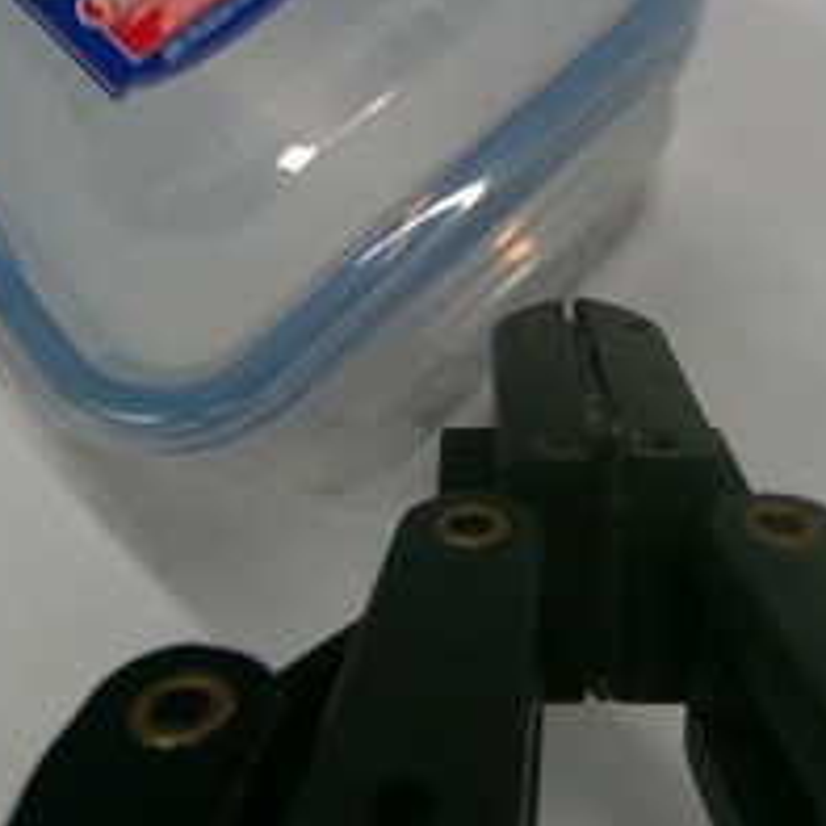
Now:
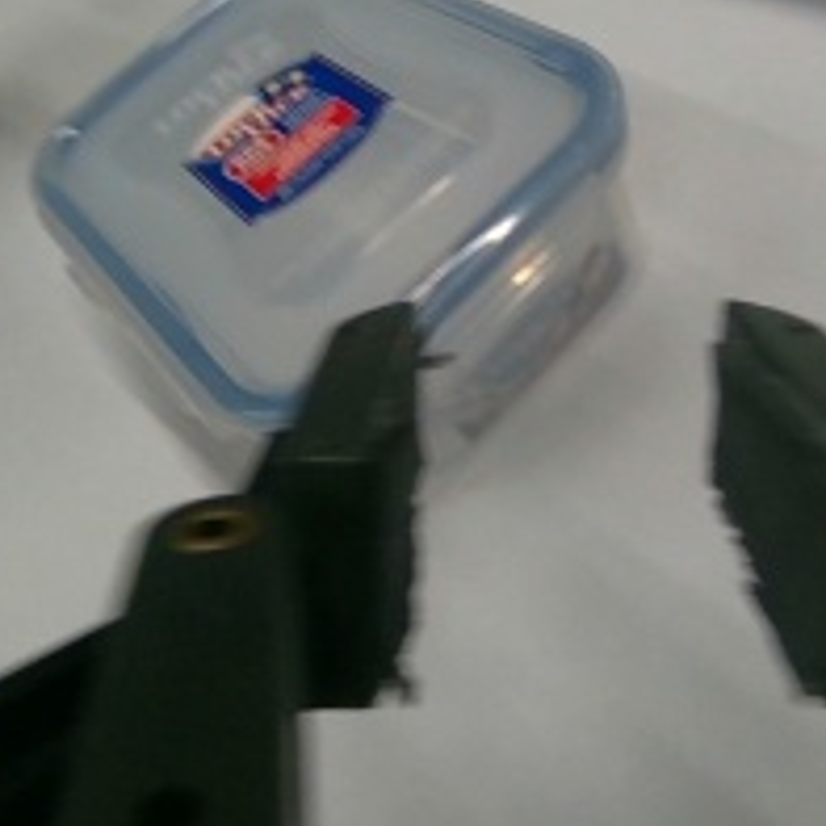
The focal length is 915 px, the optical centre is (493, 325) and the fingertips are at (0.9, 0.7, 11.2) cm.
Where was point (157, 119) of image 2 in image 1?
out of view
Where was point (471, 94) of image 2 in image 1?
out of view
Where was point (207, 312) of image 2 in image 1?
[36, 241]
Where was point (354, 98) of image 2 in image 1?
out of view
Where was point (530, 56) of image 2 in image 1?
out of view
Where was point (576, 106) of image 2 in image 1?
out of view
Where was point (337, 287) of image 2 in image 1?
[257, 215]
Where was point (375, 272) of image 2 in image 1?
[321, 195]
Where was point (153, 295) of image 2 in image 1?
out of view
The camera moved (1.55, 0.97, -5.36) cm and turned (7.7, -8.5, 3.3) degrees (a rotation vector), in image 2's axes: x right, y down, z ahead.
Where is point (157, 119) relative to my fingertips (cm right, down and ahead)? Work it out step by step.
Match in image 1: out of view, so can't triangulate
Estimated depth ≈ 20.0 cm
Right of the camera = (x - centre x) * depth / focal length = (157 - 493) * 20.0 / 915 = -7.3 cm
Down from the camera = (y - centre y) * depth / focal length = (119 - 325) * 20.0 / 915 = -4.5 cm
Offset = (right, down, depth) - fingertips = (-7.3, -4.5, 20.0) - (0.9, 0.7, 11.2) = (-8.2, -5.2, 8.8) cm
Between the fingers? no
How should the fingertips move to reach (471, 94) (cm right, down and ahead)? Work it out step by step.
Match in image 1: out of view, so can't triangulate
Estimated depth ≈ 16.9 cm
Right of the camera = (x - centre x) * depth / focal length = (471 - 493) * 16.9 / 915 = -0.4 cm
Down from the camera = (y - centre y) * depth / focal length = (94 - 325) * 16.9 / 915 = -4.3 cm
Offset = (right, down, depth) - fingertips = (-0.4, -4.3, 16.9) - (0.9, 0.7, 11.2) = (-1.3, -5.0, 5.7) cm
Between the fingers? no
